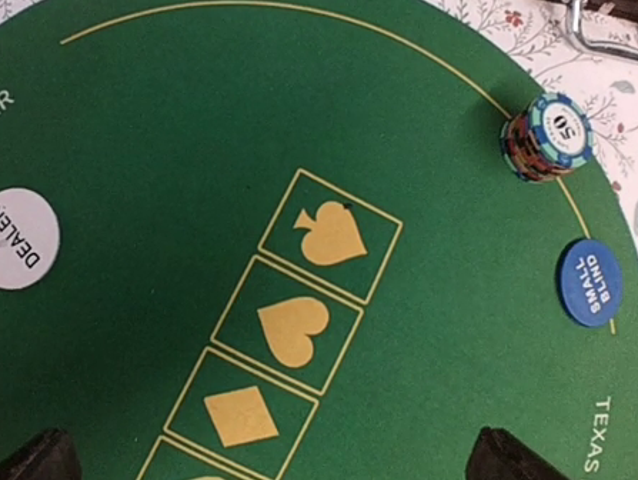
Say the depth of the case handle near <598, 23>. I need it in m.
0.288 meters
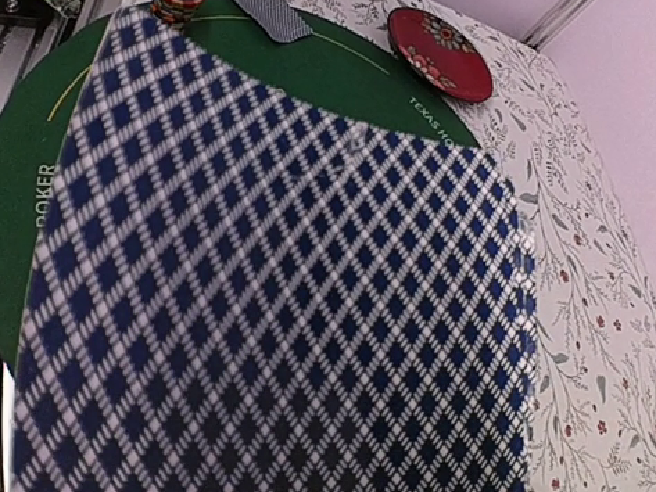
Say the depth of the held card near <272, 327>. I need it in m.
0.052 meters
